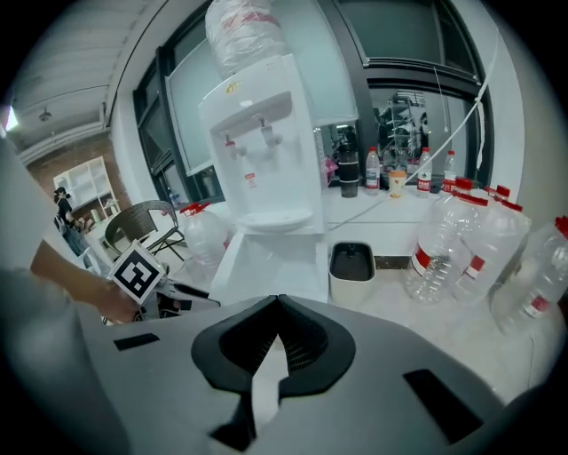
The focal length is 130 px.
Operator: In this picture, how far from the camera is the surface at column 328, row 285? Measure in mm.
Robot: 513
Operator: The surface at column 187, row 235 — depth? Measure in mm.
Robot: 704
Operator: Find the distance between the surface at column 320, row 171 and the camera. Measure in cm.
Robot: 29.9
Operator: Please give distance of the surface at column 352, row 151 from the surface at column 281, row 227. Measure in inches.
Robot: 19.3
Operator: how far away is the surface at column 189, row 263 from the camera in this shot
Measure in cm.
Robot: 107.6
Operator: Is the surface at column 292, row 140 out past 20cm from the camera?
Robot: yes
